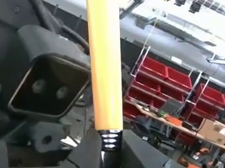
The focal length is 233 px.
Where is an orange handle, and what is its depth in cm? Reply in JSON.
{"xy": [102, 48], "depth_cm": 10.2}
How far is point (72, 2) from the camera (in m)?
4.63
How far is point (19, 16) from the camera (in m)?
0.19
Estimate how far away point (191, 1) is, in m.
4.19
